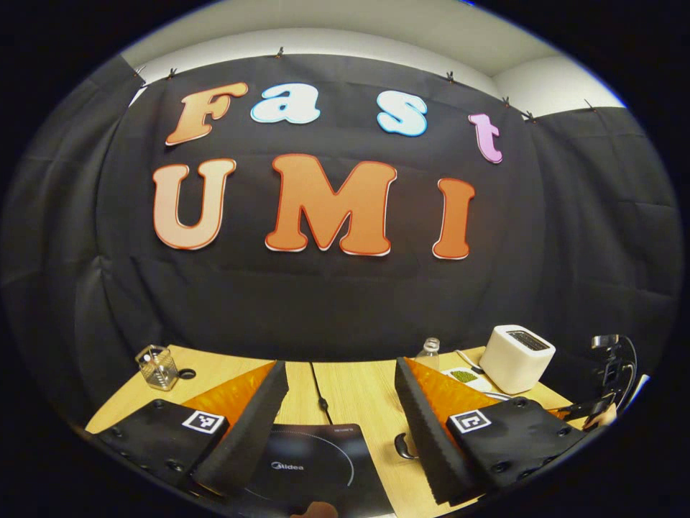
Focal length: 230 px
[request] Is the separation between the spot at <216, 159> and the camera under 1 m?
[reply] Yep
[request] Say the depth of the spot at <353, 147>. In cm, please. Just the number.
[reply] 62.2
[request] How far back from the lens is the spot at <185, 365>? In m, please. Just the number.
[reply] 0.477
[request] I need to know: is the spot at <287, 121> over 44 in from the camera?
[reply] Nope
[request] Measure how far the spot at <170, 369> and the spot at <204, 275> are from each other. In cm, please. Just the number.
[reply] 33.4
